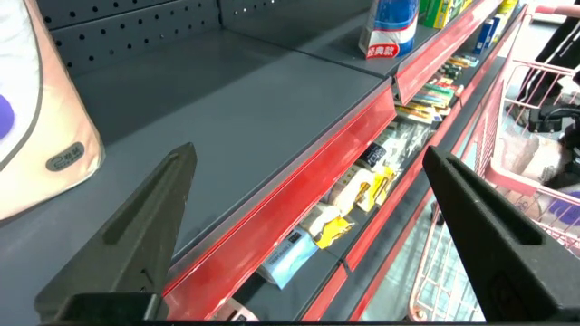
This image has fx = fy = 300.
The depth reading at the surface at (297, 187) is 25.3 centimetres.
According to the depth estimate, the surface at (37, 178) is 21.5 centimetres from the camera.
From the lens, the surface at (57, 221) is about 22.0 centimetres away.
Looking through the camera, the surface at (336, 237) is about 69.7 centimetres away.
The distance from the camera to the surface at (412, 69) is 39.8 centimetres.
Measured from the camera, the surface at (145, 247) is 8.2 centimetres away.
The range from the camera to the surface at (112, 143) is 28.6 centimetres.
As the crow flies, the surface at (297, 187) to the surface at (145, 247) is 17.8 centimetres.
